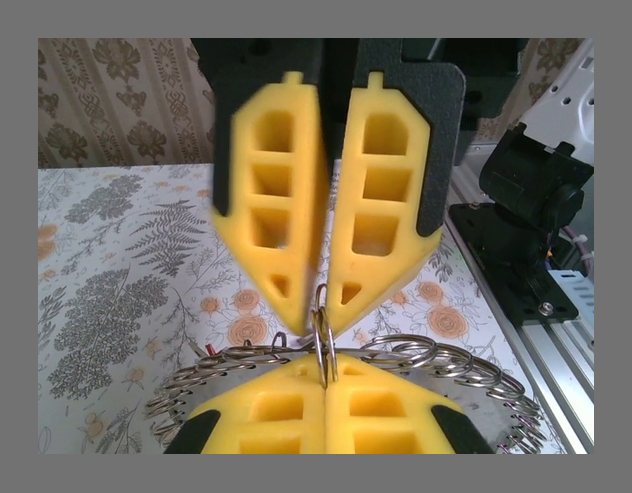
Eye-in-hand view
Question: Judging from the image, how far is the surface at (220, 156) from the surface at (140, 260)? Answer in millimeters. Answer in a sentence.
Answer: Measured in 3D, the distance from the surface at (220, 156) to the surface at (140, 260) is 381 mm.

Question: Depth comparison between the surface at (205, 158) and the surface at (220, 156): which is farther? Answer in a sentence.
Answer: Checking the surface at (205, 158) against the surface at (220, 156), the farther from the camera turns out to be the surface at (205, 158).

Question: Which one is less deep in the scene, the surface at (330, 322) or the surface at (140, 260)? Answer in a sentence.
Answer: Of the surface at (330, 322) and the surface at (140, 260), the one in front from the camera's view is the surface at (330, 322).

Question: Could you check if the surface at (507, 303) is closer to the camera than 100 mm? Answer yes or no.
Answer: no

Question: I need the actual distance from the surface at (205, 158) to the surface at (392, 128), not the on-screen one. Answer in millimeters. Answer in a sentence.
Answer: The 3D distance between the surface at (205, 158) and the surface at (392, 128) comes to 621 mm.

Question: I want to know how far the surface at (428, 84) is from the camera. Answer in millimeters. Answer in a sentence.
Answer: From the lens, the surface at (428, 84) is about 78 mm away.

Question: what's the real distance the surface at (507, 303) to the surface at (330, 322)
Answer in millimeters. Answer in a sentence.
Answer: Measured in 3D, the distance from the surface at (507, 303) to the surface at (330, 322) is 336 mm.

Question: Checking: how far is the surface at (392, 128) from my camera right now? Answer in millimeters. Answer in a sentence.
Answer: From the lens, the surface at (392, 128) is about 83 mm away.

